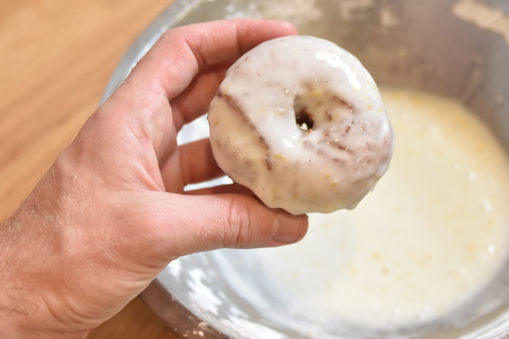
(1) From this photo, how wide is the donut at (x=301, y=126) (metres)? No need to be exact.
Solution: approx. 0.07 metres
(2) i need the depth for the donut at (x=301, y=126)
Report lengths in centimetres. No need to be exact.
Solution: approx. 35 centimetres
